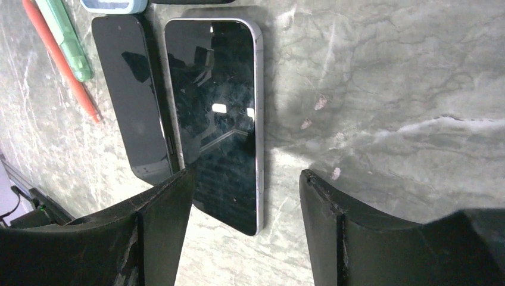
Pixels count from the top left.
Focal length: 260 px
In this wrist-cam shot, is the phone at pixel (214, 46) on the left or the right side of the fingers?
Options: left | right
left
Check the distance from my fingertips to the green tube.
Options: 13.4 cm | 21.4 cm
21.4 cm
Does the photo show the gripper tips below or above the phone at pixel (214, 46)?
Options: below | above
below
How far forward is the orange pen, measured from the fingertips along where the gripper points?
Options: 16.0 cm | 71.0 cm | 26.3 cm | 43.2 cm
16.0 cm
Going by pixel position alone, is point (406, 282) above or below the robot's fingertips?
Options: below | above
below
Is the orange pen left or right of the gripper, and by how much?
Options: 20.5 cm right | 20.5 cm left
20.5 cm left
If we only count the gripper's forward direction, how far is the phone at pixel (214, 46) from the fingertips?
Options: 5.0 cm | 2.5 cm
5.0 cm
